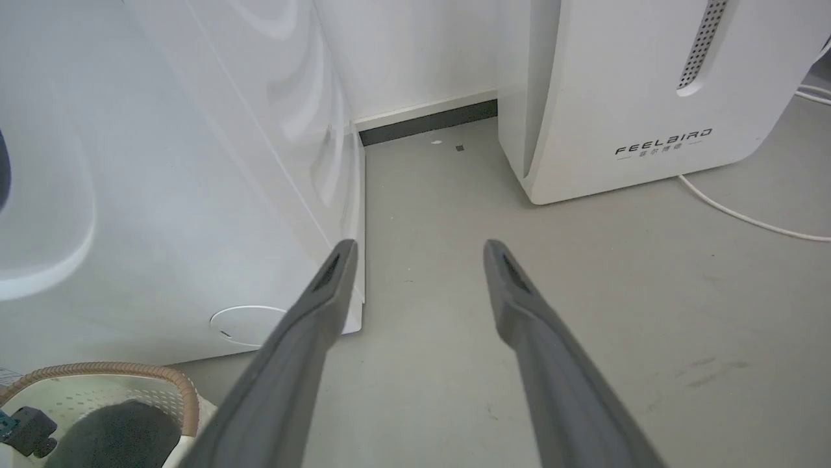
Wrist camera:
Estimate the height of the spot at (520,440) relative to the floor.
0.000 meters.
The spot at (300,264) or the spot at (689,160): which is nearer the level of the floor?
The spot at (689,160).
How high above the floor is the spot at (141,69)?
0.390 meters.
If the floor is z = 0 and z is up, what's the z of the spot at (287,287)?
0.164 meters.
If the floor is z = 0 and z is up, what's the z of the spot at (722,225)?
0.000 meters.
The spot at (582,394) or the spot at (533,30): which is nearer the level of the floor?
The spot at (533,30).
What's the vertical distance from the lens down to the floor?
0.426 meters.
